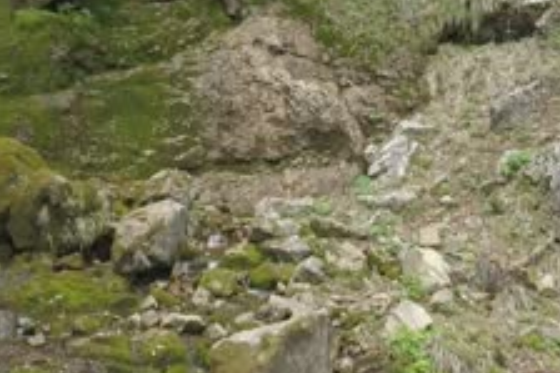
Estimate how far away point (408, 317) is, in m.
6.402
